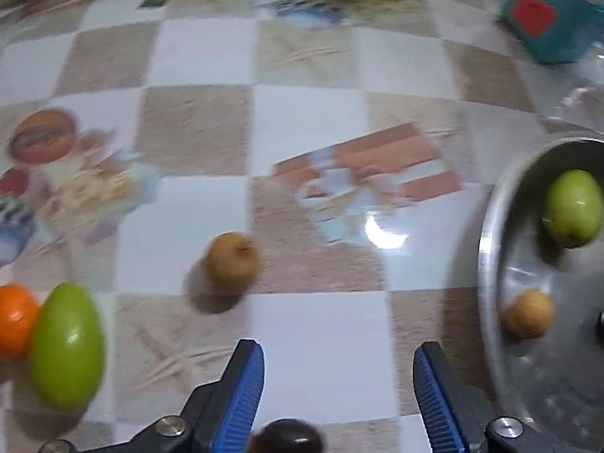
To nest the big green fruit located at [66, 351] onto the small brown fruit located at [230, 259], which horizontal direction must the big green fruit located at [66, 351] move as the camera sees it: right or left?
Answer: right
Is the small brown fruit located at [230, 259]'s center x pixel coordinate greater than the big green fruit located at [66, 351]'s?
Answer: yes
